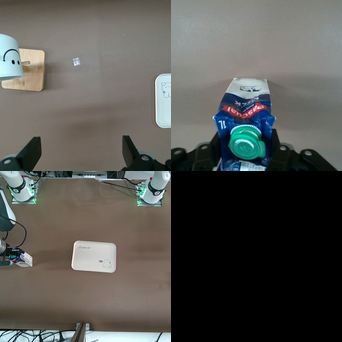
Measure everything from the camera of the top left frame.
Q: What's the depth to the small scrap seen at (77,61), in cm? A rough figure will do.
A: 55 cm.
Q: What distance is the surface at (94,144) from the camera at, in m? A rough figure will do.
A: 0.56 m.
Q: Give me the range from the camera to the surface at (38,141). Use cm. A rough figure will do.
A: 15 cm.
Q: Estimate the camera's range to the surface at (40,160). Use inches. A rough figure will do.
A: 23 in.
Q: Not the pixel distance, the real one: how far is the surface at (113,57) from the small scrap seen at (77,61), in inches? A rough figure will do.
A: 6 in.
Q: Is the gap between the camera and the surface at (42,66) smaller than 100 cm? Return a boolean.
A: True
